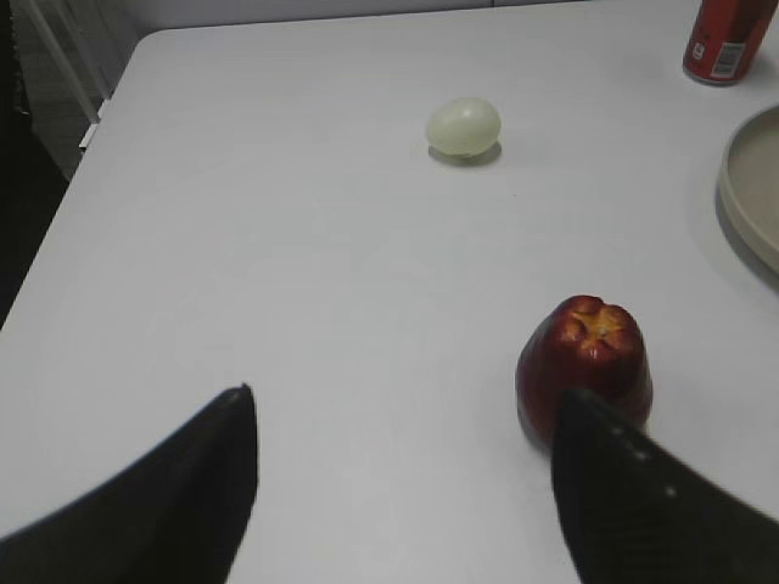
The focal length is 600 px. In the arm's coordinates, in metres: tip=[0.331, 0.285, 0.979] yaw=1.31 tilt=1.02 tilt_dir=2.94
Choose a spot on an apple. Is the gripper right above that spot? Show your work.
Apple: at (584, 366)
Going straight down, the gripper lands: below the image
Gap right in the image ≈ 0.077 m
Gap up in the image ≈ 0.089 m
Image right, in the arm's axes = (cos(yaw), sin(yaw)) = (cos(1.31), sin(1.31)) = (0.258, 0.966)
Image up, in the arm's axes = (-sin(yaw), cos(yaw)) = (-0.966, 0.258)
Move = gap right * image right + gap up * image up = 0.077 * (0.258, 0.966) + 0.089 * (-0.966, 0.258) = (-0.066, 0.097) m
New position = tip + move = (0.331, 0.285) + (-0.066, 0.097) = (0.265, 0.382) m
Distance to move = sqrt((-0.066)^2 + 0.097^2) = 0.117 m
Lined up (within 0.02 m)? 0.117 >= 0.02, so no
